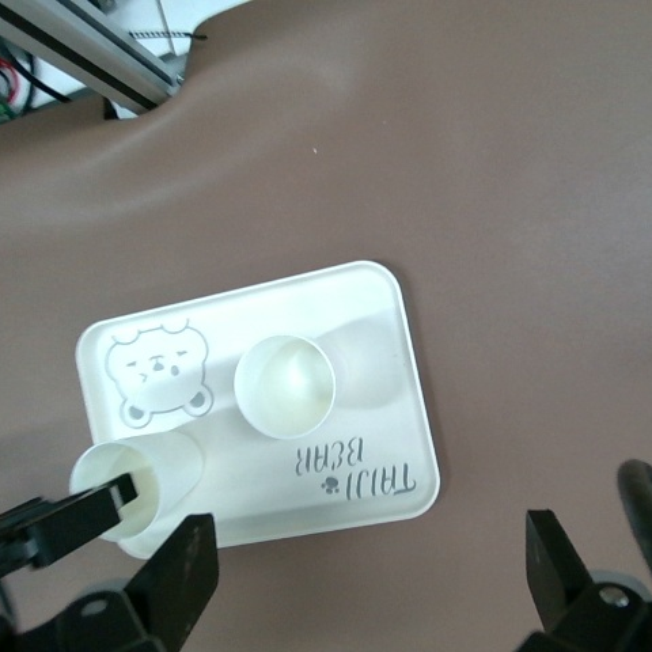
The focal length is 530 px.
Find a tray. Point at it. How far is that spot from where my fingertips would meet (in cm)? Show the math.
Where the fingertips would meet: at (370, 519), depth ≈ 16.4 cm
Tray: at (364, 469), depth ≈ 45.5 cm
Ahead = object depth - fingertip depth = 45.5 - 16.4 = 29.1 cm
Right of the fingertips ≈ -2.4 cm
Down from the fingertips ≈ 6.2 cm
Total distance = sqrt(ahead^2 + right^2 + down^2) = sqrt(29.1^2 + (-2.4)^2 + 6.2^2) = 29.8 cm
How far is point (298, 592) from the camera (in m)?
0.468
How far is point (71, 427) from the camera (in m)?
0.497
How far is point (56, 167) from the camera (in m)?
0.491
